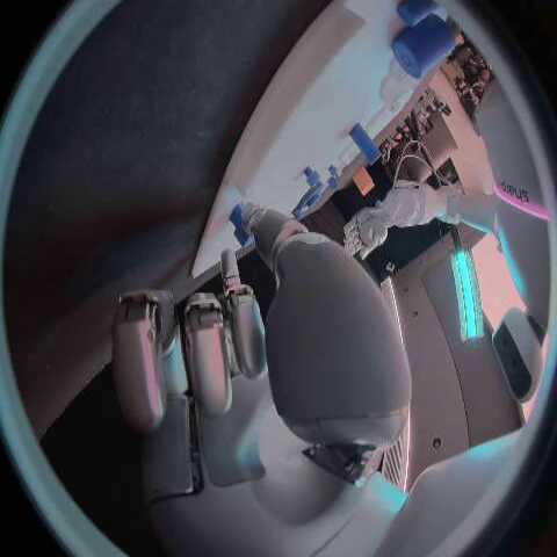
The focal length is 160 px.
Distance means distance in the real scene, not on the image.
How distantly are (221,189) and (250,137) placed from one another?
3.4 cm

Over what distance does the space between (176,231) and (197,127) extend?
0.196 ft

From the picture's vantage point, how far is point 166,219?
7.5cm

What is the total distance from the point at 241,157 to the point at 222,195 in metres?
0.027

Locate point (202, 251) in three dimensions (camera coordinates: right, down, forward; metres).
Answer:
(-0.068, -0.021, 0.138)

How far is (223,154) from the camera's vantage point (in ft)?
0.239

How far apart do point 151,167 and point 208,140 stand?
0.090 feet

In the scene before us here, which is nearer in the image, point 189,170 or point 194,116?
point 194,116

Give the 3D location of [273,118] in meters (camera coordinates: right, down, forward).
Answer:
(-0.001, -0.063, 0.061)

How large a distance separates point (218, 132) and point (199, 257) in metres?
0.102

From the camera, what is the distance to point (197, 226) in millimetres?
108

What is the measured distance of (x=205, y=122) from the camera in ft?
0.161

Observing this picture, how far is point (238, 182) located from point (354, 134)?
0.136m

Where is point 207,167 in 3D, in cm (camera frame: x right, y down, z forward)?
(-3.6, -4.8, 7.1)

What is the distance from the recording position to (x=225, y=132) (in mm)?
61

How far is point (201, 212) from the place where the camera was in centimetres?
9.9

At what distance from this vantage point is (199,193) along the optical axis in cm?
8.2

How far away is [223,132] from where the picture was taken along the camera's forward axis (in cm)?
6.0

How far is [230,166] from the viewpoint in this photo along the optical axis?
0.081 m

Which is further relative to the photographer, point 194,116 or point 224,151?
point 224,151
